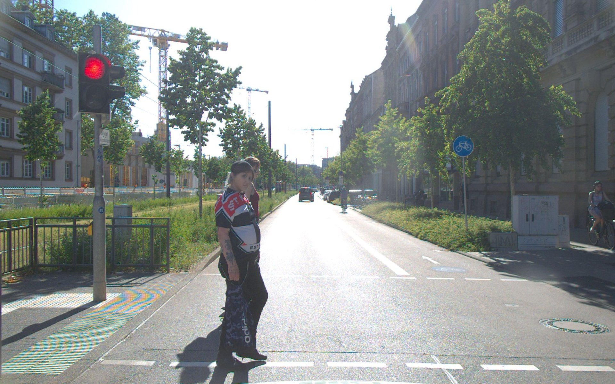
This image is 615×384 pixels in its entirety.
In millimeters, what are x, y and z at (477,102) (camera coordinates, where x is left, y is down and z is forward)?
(-5070, -2537, 15922)

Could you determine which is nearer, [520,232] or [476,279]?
[476,279]

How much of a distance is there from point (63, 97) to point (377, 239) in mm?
46967

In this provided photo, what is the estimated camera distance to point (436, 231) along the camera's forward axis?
17.5m

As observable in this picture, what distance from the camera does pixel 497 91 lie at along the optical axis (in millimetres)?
16441

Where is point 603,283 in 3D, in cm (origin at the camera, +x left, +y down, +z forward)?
(-499, 155, 887)

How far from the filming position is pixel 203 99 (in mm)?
15856

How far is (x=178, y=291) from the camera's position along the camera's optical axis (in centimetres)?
774

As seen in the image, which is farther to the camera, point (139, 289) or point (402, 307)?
point (139, 289)

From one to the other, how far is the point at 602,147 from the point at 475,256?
9.53m

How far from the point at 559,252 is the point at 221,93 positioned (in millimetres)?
10466

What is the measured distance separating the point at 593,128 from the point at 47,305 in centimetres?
1927

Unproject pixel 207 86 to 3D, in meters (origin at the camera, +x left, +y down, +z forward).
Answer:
(3.41, -3.16, 16.75)

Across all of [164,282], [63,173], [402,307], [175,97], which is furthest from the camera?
[63,173]

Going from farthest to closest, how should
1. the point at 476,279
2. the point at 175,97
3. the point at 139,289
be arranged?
1. the point at 175,97
2. the point at 476,279
3. the point at 139,289

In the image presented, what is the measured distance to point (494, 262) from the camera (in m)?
11.8

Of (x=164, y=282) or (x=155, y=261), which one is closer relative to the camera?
(x=164, y=282)

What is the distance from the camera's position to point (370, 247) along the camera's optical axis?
48.1 feet

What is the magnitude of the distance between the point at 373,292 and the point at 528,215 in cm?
820

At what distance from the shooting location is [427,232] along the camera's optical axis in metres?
17.9

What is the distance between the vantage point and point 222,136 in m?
26.4

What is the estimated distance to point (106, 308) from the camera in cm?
660

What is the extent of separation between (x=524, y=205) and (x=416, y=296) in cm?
808
